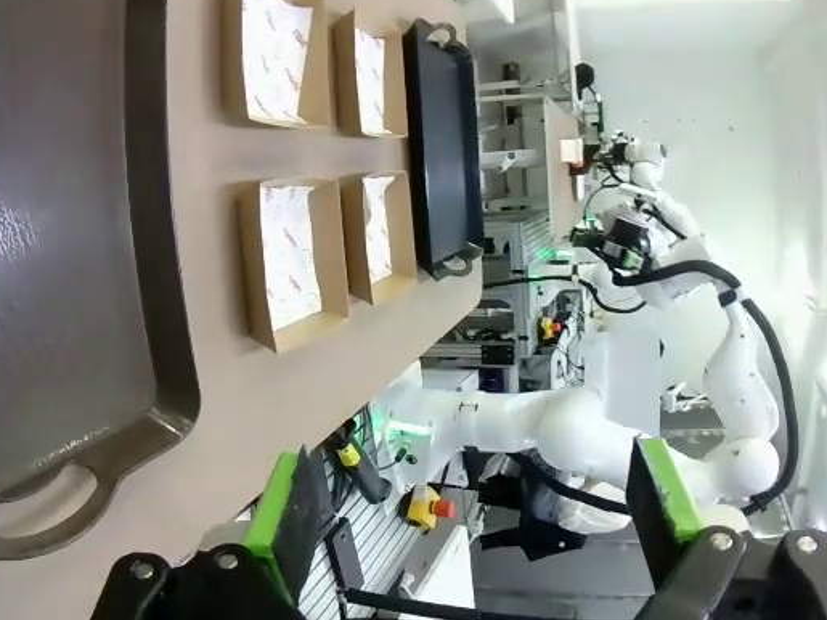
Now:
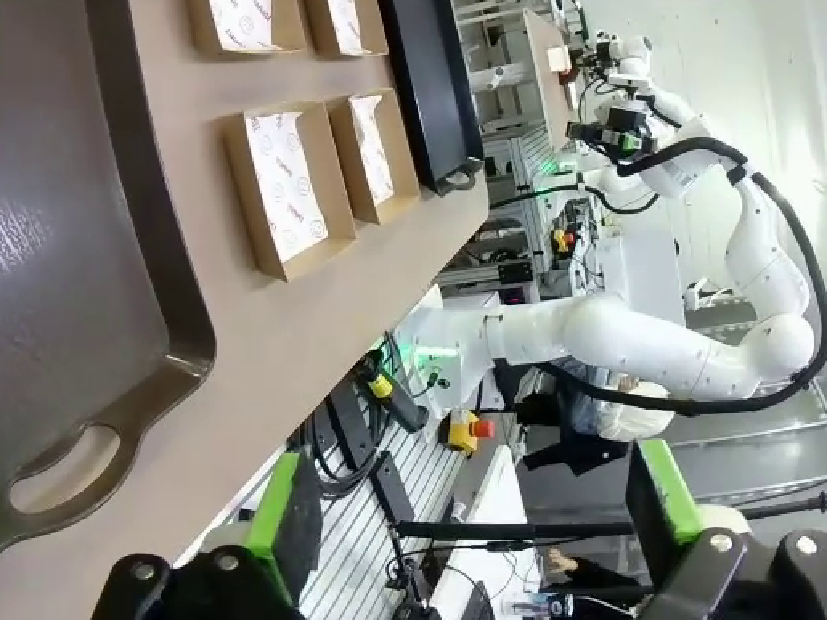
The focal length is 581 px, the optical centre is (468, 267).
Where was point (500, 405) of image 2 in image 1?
[463, 483]
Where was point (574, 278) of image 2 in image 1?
[555, 368]
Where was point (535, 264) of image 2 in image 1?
[518, 348]
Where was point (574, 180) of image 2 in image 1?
[568, 271]
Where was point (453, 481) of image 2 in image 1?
[406, 554]
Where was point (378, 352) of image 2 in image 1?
[351, 422]
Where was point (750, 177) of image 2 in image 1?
[740, 302]
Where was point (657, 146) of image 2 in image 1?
[656, 264]
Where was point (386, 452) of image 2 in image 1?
[344, 518]
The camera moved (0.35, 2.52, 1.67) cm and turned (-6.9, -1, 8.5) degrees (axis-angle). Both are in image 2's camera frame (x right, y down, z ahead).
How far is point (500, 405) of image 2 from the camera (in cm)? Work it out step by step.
Match in image 1: (463, 483)
Lens distortion: too large to triangulate
Depth by eye ≈ 251.9 cm
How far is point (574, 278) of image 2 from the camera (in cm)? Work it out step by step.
Match in image 1: (555, 368)
Lens distortion: small
Corrected for the turn = (555, 368) rotated by (6.9, 1, -8.5) degrees = (573, 283)
Shift in y = 283 − 278 = 5 px, too small to triangulate
Depth by eye ≈ 272.5 cm
